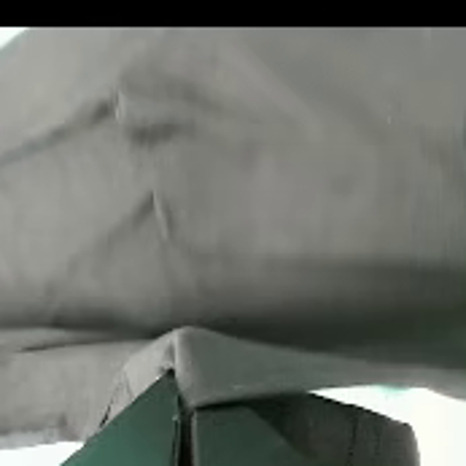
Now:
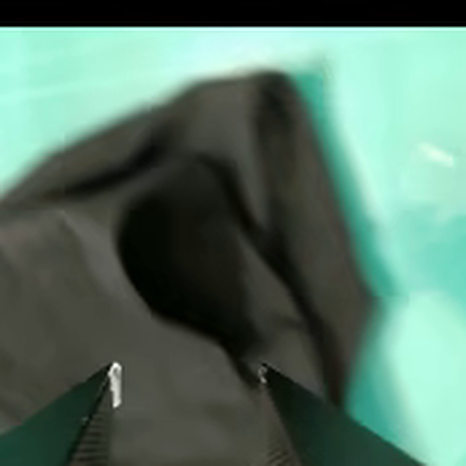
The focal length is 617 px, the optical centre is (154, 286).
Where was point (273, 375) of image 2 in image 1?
on the gripper
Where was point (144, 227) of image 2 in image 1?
out of view
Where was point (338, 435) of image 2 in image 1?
on the gripper
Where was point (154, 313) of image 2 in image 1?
out of view
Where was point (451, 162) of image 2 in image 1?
out of view
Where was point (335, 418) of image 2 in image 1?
on the gripper
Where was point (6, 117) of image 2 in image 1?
out of view
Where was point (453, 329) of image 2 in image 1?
out of view
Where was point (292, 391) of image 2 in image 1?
on the gripper
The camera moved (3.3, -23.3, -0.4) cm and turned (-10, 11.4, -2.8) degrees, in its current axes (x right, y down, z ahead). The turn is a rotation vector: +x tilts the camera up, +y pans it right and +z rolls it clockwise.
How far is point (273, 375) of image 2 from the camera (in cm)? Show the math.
Same point in image 1: it moves with the camera, so can't triangulate
Depth by eye ≈ 16.0 cm
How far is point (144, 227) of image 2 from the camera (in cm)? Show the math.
Same point in image 1: out of view, so can't triangulate
Depth by eye ≈ 26.0 cm
